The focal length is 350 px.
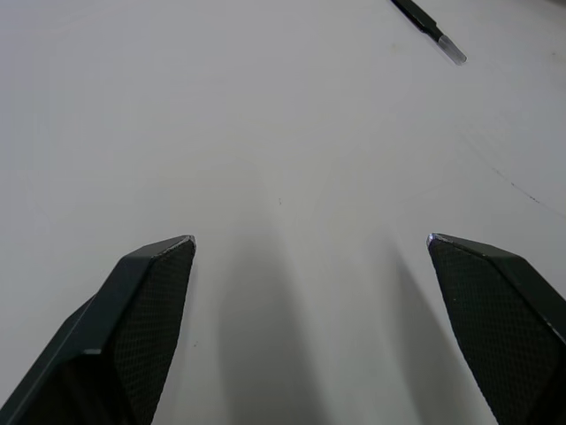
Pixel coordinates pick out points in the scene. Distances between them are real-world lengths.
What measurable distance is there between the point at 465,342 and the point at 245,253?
75mm

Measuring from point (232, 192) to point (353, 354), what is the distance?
0.076m

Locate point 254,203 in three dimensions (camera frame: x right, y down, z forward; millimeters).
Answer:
(-11, -3, 140)

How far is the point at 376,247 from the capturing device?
0.131m

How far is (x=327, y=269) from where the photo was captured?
0.415 ft

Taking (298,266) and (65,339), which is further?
(298,266)

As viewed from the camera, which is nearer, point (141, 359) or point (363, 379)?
point (141, 359)

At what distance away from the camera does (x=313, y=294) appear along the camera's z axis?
0.121 metres

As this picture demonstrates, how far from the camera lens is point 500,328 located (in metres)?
0.069

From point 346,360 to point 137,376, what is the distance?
0.066m

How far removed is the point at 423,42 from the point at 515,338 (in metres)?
0.203

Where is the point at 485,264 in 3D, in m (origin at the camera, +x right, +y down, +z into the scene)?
(0.043, 0.011, 0.074)

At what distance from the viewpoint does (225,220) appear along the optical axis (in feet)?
0.446

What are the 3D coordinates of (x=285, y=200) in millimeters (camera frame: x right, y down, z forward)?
(1, -4, 141)

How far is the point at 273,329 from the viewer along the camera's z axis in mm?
113

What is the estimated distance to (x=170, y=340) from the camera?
3.18 inches

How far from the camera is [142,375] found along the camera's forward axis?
0.066 m

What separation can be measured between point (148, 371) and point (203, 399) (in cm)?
3.9

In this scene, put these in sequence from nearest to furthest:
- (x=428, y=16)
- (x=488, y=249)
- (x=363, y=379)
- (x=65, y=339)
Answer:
(x=65, y=339), (x=488, y=249), (x=363, y=379), (x=428, y=16)

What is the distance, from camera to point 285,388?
0.340 feet

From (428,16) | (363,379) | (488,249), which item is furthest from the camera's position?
(428,16)

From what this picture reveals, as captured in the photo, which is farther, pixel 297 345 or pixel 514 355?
pixel 297 345

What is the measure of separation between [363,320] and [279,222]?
47 millimetres
